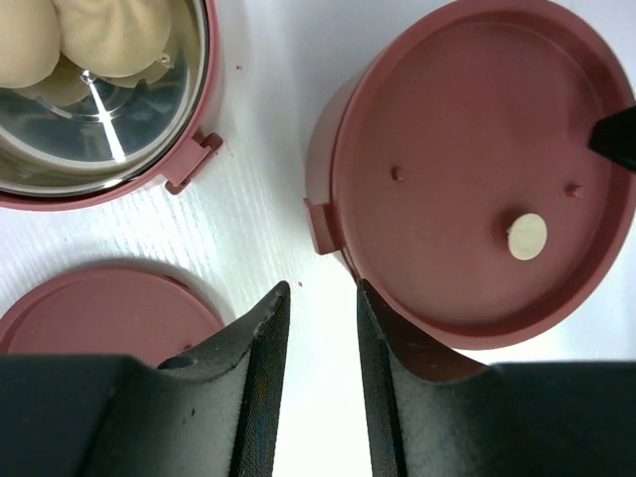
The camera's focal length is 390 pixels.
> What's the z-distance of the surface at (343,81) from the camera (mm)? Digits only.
238
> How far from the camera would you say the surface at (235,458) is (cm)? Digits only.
7.2
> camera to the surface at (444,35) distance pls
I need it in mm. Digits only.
149
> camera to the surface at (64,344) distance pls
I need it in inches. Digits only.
9.1
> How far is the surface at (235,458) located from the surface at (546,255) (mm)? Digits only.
165
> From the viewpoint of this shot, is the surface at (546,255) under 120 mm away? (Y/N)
N
